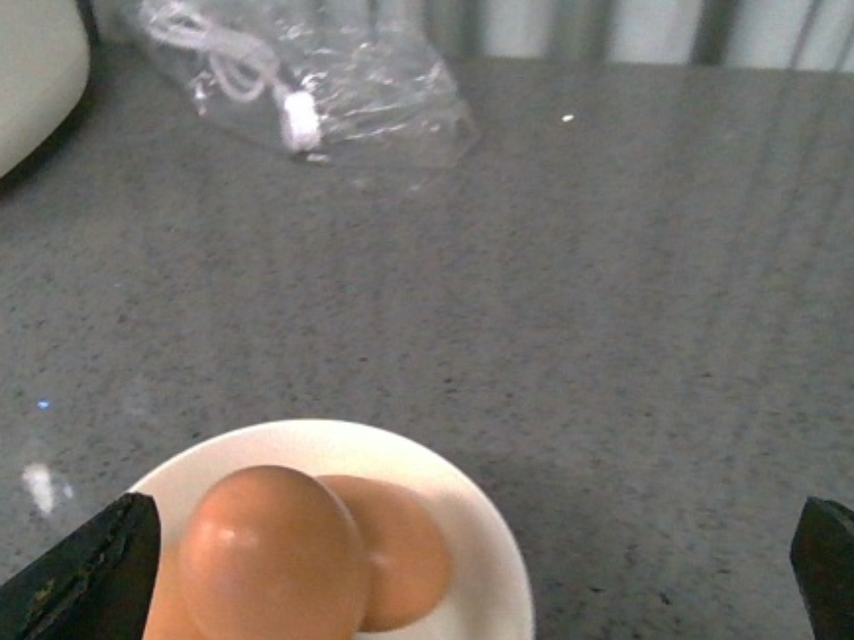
In order to be centred horizontally, the top egg near (273, 568) would have to be shifted to the right.
From the camera's view, the hand is located, with respect to the bowl near (485, 593), on the left.
Gripper direction (vertical, image) to get away from the bowl near (485, 593): up.
Gripper direction (vertical, image) to get away from the top egg near (273, 568): up.
